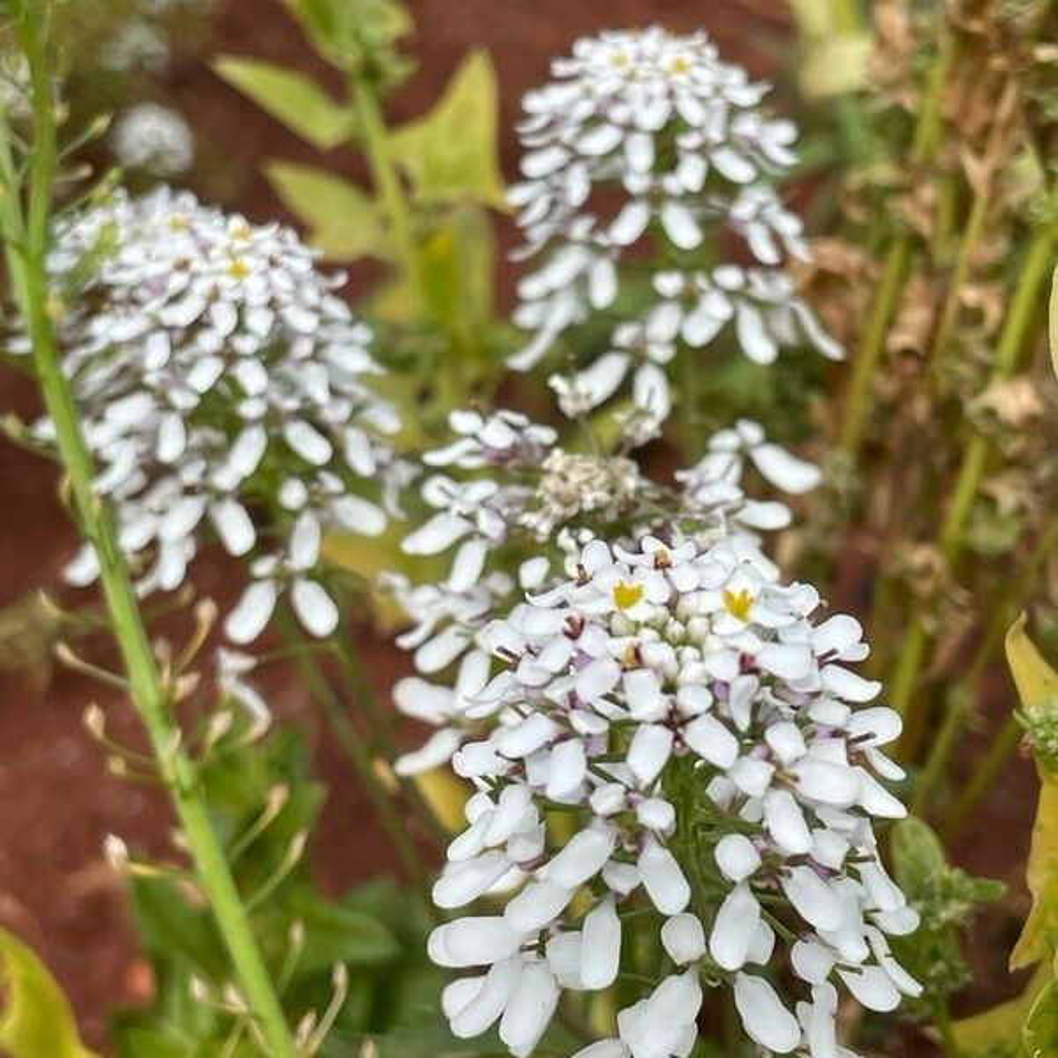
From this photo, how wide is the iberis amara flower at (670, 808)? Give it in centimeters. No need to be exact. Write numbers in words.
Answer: four centimetres
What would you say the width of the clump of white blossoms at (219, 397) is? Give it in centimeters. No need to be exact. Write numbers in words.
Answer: four centimetres
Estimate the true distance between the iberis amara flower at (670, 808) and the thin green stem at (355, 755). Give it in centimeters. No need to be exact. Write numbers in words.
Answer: ten centimetres
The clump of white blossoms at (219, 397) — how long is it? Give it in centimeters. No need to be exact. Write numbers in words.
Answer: five centimetres
